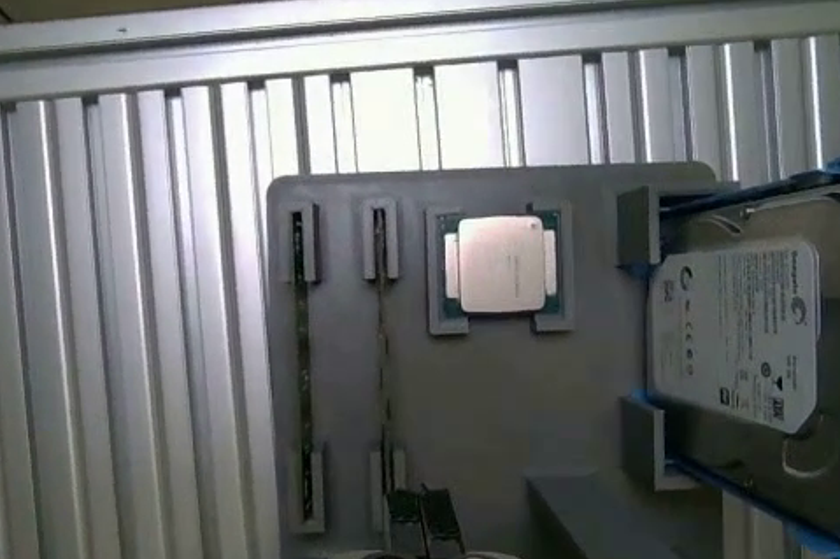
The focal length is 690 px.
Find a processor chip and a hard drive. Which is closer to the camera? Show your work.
Processor chip: at (502, 261), depth ≈ 30.3 cm
Hard drive: at (767, 353), depth ≈ 21.9 cm
Comparison: 21.9 < 30.3
Closer: hard drive
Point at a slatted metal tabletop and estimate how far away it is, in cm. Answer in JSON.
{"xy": [28, 402], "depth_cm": 33.0}
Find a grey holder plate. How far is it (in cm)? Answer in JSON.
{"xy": [502, 456], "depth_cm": 31.9}
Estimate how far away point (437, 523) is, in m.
0.133
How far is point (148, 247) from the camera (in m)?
0.329
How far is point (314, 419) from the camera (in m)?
0.320
